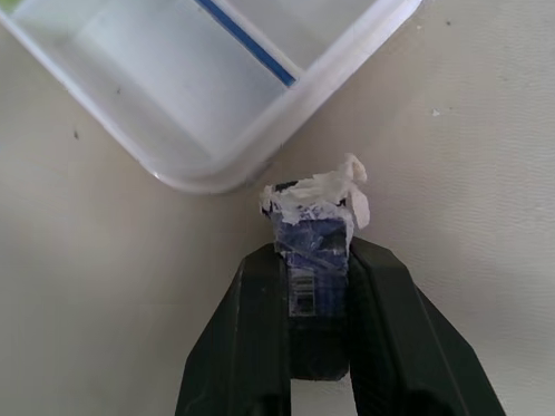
depth at the small dark stub at [310, 240] (cm) ... 8.2
pixel [155, 232] camera distance (cm) ... 11.1
which farther pixel [281, 196] or pixel [495, 9] ... pixel [495, 9]
pixel [96, 51] distance from the small dark stub at [310, 240] (cm) ... 8.5
depth at pixel [96, 51] (cm) ... 12.2
